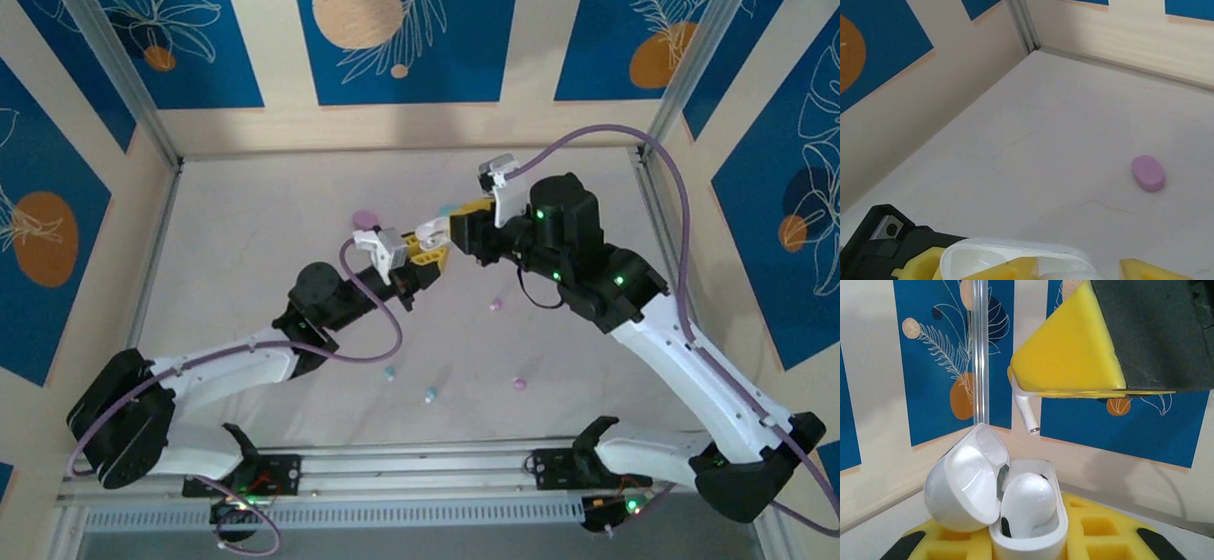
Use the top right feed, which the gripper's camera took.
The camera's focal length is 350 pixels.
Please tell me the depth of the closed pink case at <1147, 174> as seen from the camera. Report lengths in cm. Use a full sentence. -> The distance between the lens and the closed pink case at <1147, 174> is 53.1cm.
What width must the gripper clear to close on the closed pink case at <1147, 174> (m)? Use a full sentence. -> A gripper closing on the closed pink case at <1147, 174> needs an opening of about 0.046m.
